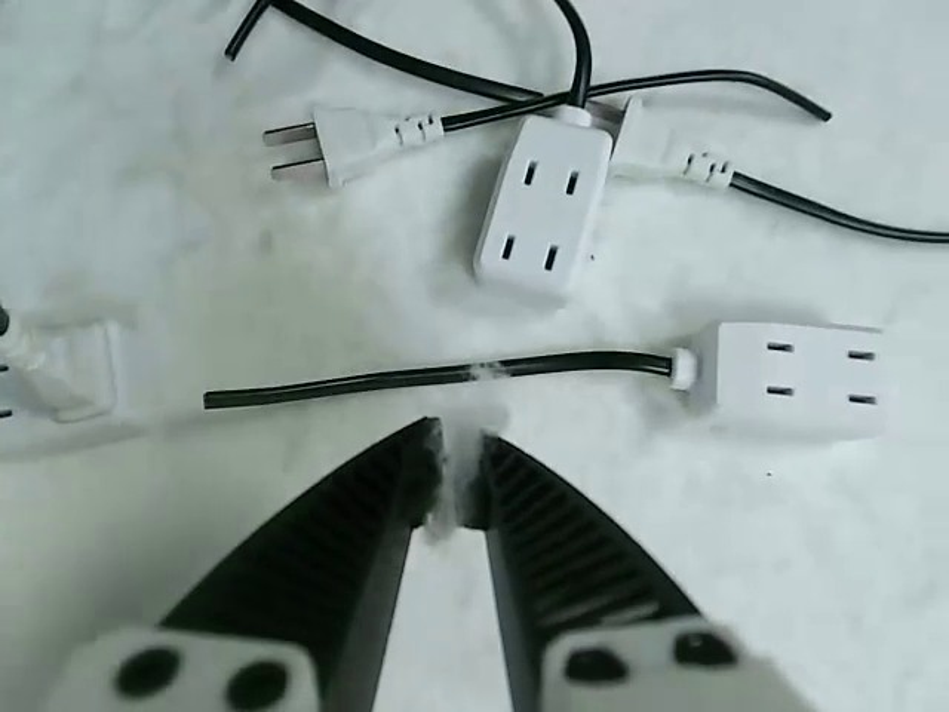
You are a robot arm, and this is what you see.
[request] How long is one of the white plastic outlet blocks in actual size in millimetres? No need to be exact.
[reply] 49 mm
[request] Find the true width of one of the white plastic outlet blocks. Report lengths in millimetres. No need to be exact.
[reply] 28 mm
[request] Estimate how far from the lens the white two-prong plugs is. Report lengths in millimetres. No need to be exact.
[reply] 200 mm
